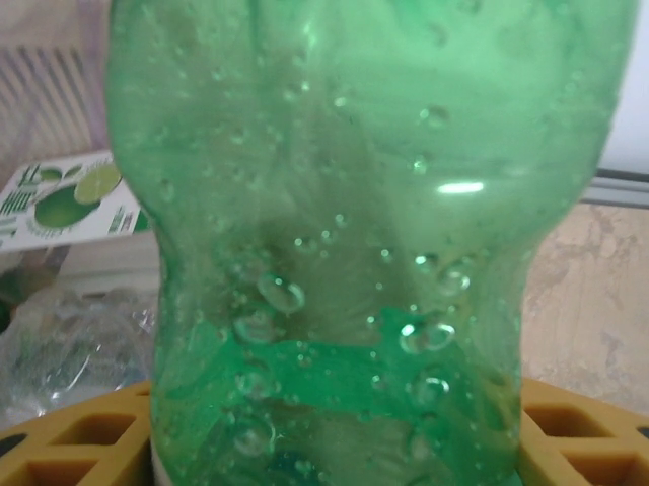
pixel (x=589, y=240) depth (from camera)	54.0 centimeters
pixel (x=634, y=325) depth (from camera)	50.9 centimeters
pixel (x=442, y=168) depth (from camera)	5.9 centimeters
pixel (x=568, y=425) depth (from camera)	6.6 centimeters
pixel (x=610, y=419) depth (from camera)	6.4 centimeters
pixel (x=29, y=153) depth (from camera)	18.1 centimeters
